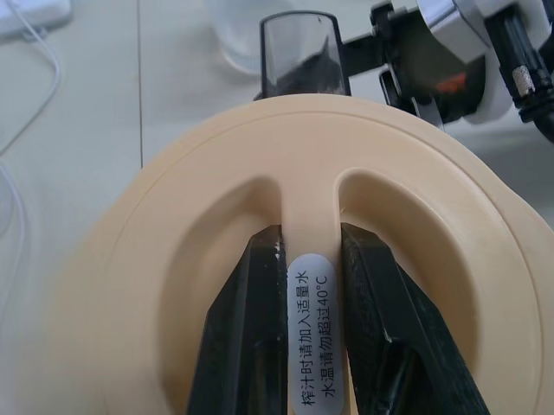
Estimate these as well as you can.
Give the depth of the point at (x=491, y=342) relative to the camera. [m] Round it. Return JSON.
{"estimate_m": 0.08}
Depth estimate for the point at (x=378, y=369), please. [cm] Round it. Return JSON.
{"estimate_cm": 6}
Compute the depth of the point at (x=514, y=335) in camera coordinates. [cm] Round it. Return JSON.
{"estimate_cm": 8}
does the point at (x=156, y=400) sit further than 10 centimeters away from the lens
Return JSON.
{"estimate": false}
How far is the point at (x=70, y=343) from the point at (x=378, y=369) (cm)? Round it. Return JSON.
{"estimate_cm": 8}
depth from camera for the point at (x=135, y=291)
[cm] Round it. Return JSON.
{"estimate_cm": 9}
